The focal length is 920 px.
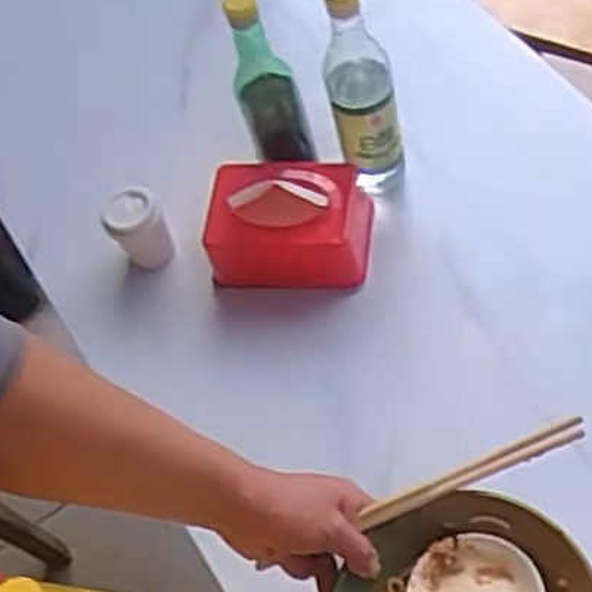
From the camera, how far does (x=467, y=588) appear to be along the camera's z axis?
66.1cm

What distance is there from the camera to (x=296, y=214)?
92.2 centimetres

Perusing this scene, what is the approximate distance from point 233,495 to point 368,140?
0.435 m

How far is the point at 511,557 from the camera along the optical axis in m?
0.659

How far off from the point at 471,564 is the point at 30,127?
1038mm

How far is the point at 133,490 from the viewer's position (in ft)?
1.991

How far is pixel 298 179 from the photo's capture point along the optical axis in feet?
3.020

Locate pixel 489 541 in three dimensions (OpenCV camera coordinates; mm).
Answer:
(143, 181, 664)

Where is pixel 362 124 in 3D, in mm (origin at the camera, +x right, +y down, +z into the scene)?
(68, -167, 914)

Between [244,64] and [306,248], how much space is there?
18.9cm

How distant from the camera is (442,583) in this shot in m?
0.662

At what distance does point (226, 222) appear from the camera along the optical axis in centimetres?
92.2

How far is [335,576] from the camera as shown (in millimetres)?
661

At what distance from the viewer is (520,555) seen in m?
0.657

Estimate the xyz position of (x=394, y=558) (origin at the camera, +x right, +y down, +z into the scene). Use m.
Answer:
(0.075, 0.197, 0.680)
